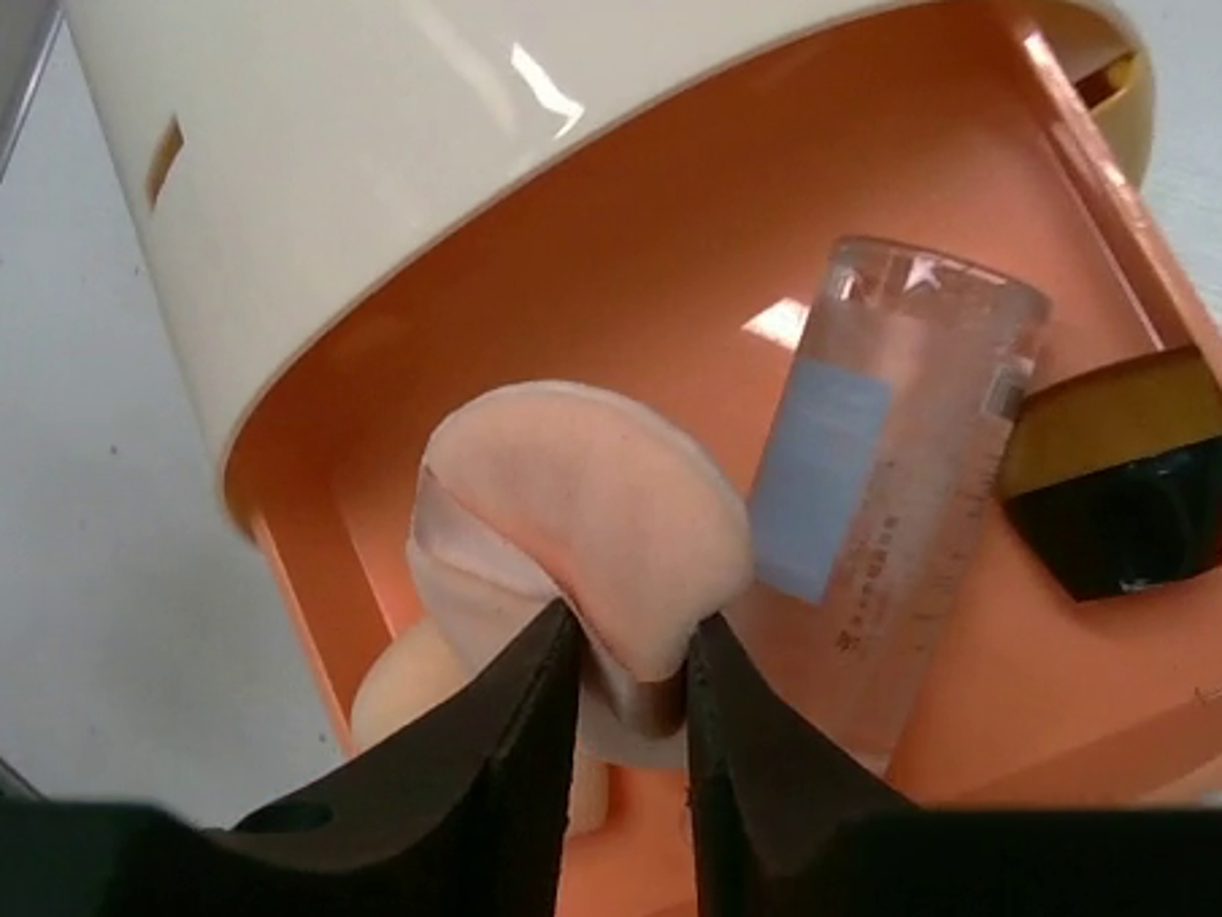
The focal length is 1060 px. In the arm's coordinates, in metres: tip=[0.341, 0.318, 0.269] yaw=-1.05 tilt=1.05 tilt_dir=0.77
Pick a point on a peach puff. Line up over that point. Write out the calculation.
Peach puff: pixel (579, 515)
Going straight down, the gripper lands at: (631, 621)
Gap right in the image: about -0.004 m
Gap up in the image: about 0.014 m
Image right, in the arm's axes = (cos(yaw), sin(yaw)) = (cos(-1.05), sin(-1.05)) = (0.498, -0.867)
Image up, in the arm's axes = (-sin(yaw), cos(yaw)) = (0.867, 0.498)
Move = gap right * image right + gap up * image up = -0.004 * (0.498, -0.867) + 0.014 * (0.867, 0.498) = (0.010, 0.010) m
New position = tip + move = (0.341, 0.318) + (0.010, 0.010) = (0.351, 0.328) m
Length of the move = sqrt(0.010^2 + 0.010^2) = 0.014 m
Already lined up (within 0.02 m)? 0.014 < 0.02, so yes
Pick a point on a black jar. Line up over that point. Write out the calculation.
Black jar: pixel (1126, 501)
Going straight down, the gripper lands at: (631, 621)
Gap right in the image: about 0.065 m
Gap up in the image: about 0.020 m
Image right, in the arm's axes = (cos(yaw), sin(yaw)) = (cos(-1.05), sin(-1.05)) = (0.498, -0.867)
Image up, in the arm's axes = (-sin(yaw), cos(yaw)) = (0.867, 0.498)
Move = gap right * image right + gap up * image up = 0.065 * (0.498, -0.867) + 0.020 * (0.867, 0.498) = (0.050, -0.046) m
New position = tip + move = (0.341, 0.318) + (0.050, -0.046) = (0.391, 0.272) m
Length of the move = sqrt(0.050^2 + (-0.046)^2) = 0.068 m
Already lined up (within 0.02 m)? 0.068 >= 0.02, so no
